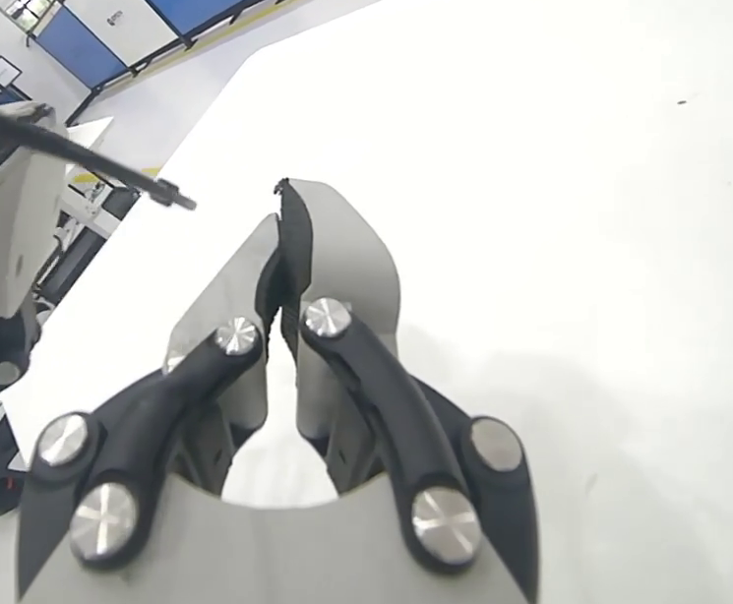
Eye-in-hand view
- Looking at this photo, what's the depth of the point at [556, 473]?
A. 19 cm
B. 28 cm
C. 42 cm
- A
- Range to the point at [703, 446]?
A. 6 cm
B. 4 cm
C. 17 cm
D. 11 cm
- C
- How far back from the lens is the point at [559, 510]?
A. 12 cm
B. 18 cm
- B
